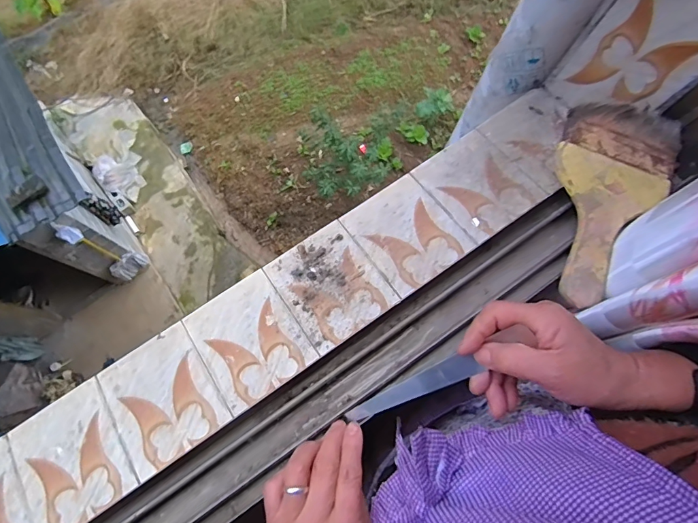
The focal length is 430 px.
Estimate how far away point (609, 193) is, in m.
0.38
